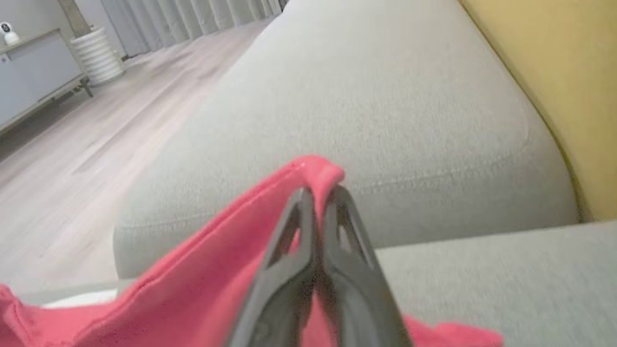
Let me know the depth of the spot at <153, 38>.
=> 3.90 m from the camera.
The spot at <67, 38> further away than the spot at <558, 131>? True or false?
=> true
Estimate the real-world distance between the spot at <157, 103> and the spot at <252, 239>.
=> Best guess: 2.34 m.
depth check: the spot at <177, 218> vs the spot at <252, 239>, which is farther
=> It would be the spot at <177, 218>.
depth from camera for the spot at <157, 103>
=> Its depth is about 2.32 m.
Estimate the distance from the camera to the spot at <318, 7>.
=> Somewhere near 1.21 m.
